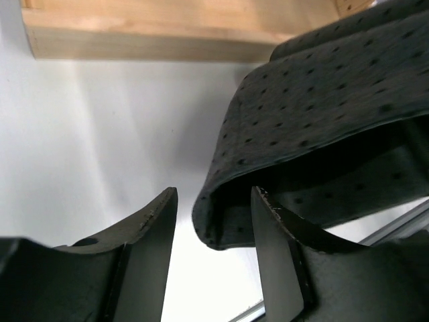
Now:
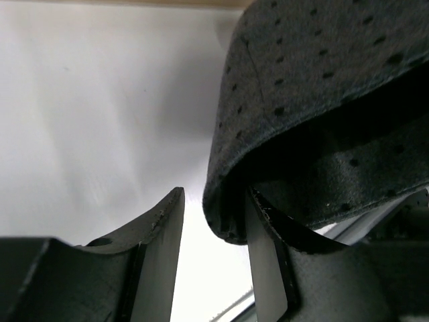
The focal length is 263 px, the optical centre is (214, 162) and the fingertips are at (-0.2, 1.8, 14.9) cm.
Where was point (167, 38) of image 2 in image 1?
[194, 87]
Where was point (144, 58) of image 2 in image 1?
[173, 104]
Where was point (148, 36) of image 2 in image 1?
[179, 86]
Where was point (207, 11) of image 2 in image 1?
[229, 65]
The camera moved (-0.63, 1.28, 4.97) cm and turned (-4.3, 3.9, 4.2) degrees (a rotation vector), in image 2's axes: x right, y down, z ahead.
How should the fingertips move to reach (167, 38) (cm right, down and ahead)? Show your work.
Same point in image 1: (194, 87)
Lens distortion: small
With the camera's turn undone = (194, 87) rotated by (4.3, -3.9, -4.2) degrees = (169, 67)
Shift in y = 67 − 38 = 29 px
Pixels from centre = 67 − 162 = -95 px
Depth = (focal length × move down − pixels from centre × move ahead) ÷ shift = (263 × 1.28 − (-95) × 4.97) ÷ 29 = (336.64 − (-472.15)) ÷ 29 = 808.79 ÷ 29 = 27.9 cm
Right of the camera = (x − centre x) × depth ÷ focal length = (167 − 214) × 27.9 ÷ 263 = -5.0 cm
Down from the camera = (y − centre y) × depth ÷ focal length = (38 − 162) × 27.9 ÷ 263 = -13.2 cm
Offset = (right, down, depth) − fingertips = (-5.0, -13.2, 27.9) − (-0.2, 1.8, 14.9) = (-4.8, -15.0, 13.0) cm
If I closed now, would that point be between the fingertips? no
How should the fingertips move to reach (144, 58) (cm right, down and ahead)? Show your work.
Same point in image 1: (173, 104)
Lens distortion: small
With the camera's turn undone = (173, 104) rotated by (4.3, -3.9, -4.2) degrees = (148, 86)
Shift in y = 86 − 58 = 28 px
Pixels from centre = 86 − 162 = -76 px
Depth = (focal length × move down − pixels from centre × move ahead) ÷ shift = (263 × 1.28 − (-76) × 4.97) ÷ 28 = (336.64 − (-377.72)) ÷ 28 = 714.36 ÷ 28 = 25.5 cm
Right of the camera = (x − centre x) × depth ÷ focal length = (144 − 214) × 25.5 ÷ 263 = -6.8 cm
Down from the camera = (y − centre y) × depth ÷ focal length = (58 − 162) × 25.5 ÷ 263 = -10.1 cm
Offset = (right, down, depth) − fingertips = (-6.8, -10.1, 25.5) − (-0.2, 1.8, 14.9) = (-6.6, -11.9, 10.6) cm
If I closed now, would that point be between the fingertips? no
